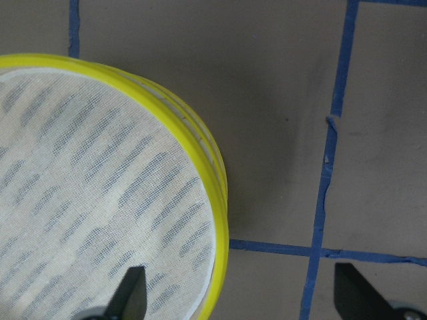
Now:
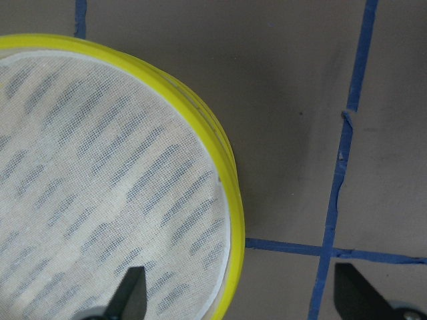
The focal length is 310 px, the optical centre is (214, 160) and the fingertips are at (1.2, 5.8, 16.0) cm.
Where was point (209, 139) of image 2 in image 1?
[192, 148]
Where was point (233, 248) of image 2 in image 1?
[217, 249]
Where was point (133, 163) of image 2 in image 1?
[123, 170]
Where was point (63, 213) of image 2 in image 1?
[58, 218]
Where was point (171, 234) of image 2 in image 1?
[161, 237]
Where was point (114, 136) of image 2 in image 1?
[105, 145]
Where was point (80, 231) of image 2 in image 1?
[75, 236]
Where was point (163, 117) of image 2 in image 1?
[150, 127]
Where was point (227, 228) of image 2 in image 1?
[213, 230]
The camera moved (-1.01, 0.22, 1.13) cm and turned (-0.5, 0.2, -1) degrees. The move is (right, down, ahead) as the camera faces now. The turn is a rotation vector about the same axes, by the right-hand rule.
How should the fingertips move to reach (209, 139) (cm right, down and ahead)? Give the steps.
Match in image 1: (192, 148)
Lens distortion: small
Without the rotation = (192, 148) rotated by (0.5, -0.2, 1) degrees = (191, 145)
Shift in x = 191 − 209 = -18 px
Pixels from centre = 191 − 214 = -23 px
Depth = (focal length × move right − pixels from centre × move ahead) ÷ shift = (310 × (-1.01) − (-23) × 1.13) ÷ (-18) = (-313.1 − (-25.99)) ÷ (-18) = -287.11 ÷ (-18) = 16.0 cm
Right of the camera = (x − centre x) × depth ÷ focal length = (209 − 214) × 16.0 ÷ 310 = -0.3 cm
Down from the camera = (y − centre y) × depth ÷ focal length = (139 − 160) × 16.0 ÷ 310 = -1.1 cm
Offset = (right, down, depth) − fingertips = (-0.3, -1.1, 16.0) − (1.2, 5.8, 16.0) = (-1.5, -6.9, 0.0) cm
Would closing now pinch that exact spot? no
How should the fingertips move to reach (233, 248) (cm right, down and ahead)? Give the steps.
Match in image 1: (217, 249)
Lens distortion: small
Without the rotation = (217, 249) rotated by (0.5, -0.2, 1) degrees = (214, 246)
Shift in x = 214 − 233 = -19 px
Pixels from centre = 214 − 214 = 0 px
Depth = (focal length × move right − pixels from centre × move ahead) ÷ shift = (310 × (-1.01) − 0 × 1.13) ÷ (-19) = (-313.1 − 0) ÷ (-19) = -313.1 ÷ (-19) = 16.5 cm
Right of the camera = (x − centre x) × depth ÷ focal length = (233 − 214) × 16.5 ÷ 310 = 1.0 cm
Down from the camera = (y − centre y) × depth ÷ focal length = (248 − 160) × 16.5 ÷ 310 = 4.7 cm
Offset = (right, down, depth) − fingertips = (1.0, 4.7, 16.5) − (1.2, 5.8, 16.0) = (-0.2, -1.1, 0.5) cm
Would closing now pinch that exact spot? maybe
